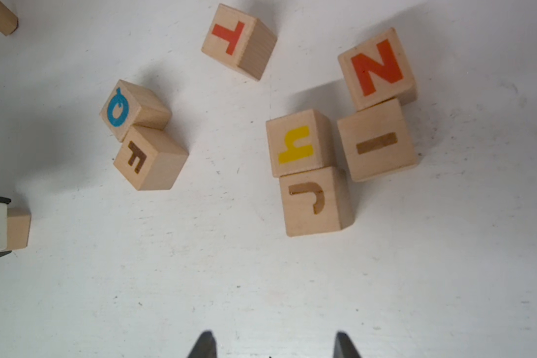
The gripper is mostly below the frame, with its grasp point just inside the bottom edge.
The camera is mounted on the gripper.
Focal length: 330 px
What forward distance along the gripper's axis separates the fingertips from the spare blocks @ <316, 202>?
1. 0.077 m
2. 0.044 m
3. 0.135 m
1
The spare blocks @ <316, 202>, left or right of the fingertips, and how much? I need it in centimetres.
right by 2.0 cm
